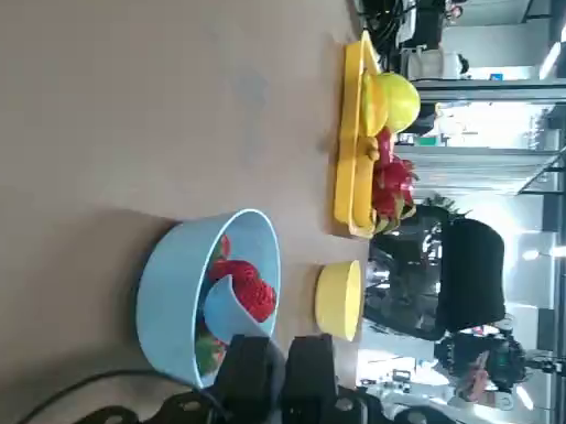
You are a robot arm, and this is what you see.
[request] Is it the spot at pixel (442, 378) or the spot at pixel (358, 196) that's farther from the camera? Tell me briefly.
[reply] Probably the spot at pixel (442, 378).
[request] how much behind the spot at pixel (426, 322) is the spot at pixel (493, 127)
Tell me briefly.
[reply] 15.3 feet.
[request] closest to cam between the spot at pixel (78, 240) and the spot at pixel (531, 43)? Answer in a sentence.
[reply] The spot at pixel (78, 240) sits closer.
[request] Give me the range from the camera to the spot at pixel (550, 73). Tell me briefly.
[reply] Estimated at 17.9 feet.
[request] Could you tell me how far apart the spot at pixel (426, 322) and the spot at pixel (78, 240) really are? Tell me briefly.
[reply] 4.6 feet
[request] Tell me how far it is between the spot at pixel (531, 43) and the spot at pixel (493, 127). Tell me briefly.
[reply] roughly 3.9 feet
